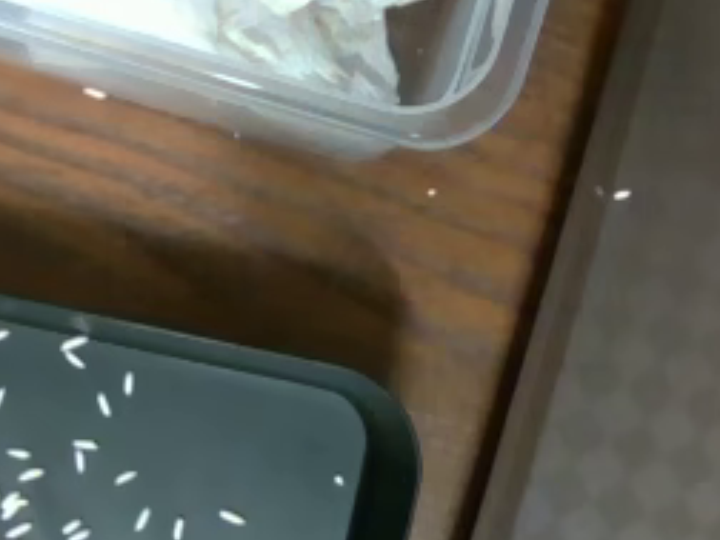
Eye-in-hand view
1. What distance is the point at (x=701, y=467) from the camera at? Round it.
Roughly 27 centimeters.
2. How far does the point at (x=410, y=238) lie from the point of view of this shot? Round it.
Roughly 27 centimeters.
3. What distance separates the point at (x=204, y=261) from the camera? Round it.
Roughly 27 centimeters.
4. Find the depth of the point at (x=415, y=455). Round it.
Roughly 26 centimeters.
5. Distance of the point at (x=112, y=295) from the lens? Round it.
Roughly 27 centimeters.
6. Compute the depth of the point at (x=612, y=407) in camera coordinates. Round it.
Roughly 27 centimeters.
7. Tell me the distance from the viewpoint to the point at (x=378, y=472). Round it.
Roughly 27 centimeters.
